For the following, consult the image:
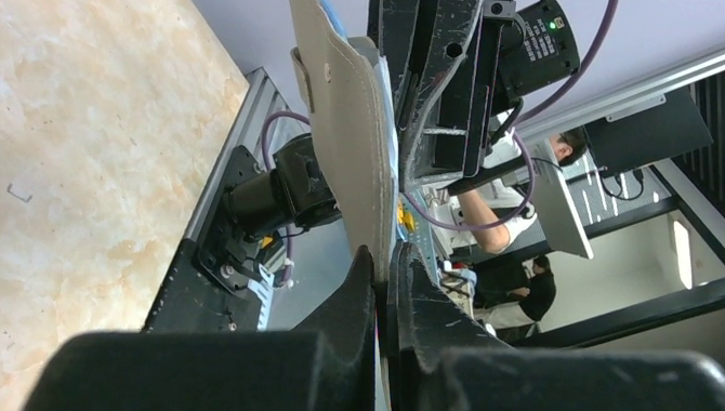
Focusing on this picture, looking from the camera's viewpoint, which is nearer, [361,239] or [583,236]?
[361,239]

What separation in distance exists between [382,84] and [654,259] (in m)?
4.770

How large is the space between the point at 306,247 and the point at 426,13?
469 mm

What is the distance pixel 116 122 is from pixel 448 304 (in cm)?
40.1

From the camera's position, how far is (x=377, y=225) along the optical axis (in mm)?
131

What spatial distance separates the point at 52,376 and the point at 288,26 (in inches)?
28.73

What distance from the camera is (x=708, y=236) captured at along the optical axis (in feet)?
12.809

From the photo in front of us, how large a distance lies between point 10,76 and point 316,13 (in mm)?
294

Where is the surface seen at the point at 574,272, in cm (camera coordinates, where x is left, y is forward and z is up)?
(-196.6, 423.8, -62.0)

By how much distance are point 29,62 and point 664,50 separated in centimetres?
82.6

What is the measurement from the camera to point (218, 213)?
48.4cm

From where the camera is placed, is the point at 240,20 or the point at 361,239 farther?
the point at 240,20

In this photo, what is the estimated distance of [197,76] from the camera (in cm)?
56.2

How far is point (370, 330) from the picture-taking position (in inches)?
3.32

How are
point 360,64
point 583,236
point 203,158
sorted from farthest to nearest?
point 583,236, point 203,158, point 360,64

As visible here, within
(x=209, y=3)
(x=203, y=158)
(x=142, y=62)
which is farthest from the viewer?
(x=209, y=3)

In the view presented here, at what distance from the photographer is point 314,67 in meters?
0.162

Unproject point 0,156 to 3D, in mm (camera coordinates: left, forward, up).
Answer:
(229, 307, 31)

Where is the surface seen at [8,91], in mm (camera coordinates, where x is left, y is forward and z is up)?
(241, 328, 78)

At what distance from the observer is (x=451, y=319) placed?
0.086m

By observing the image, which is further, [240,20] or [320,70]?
[240,20]

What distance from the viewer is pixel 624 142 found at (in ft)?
2.876

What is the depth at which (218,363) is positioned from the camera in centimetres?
3.3
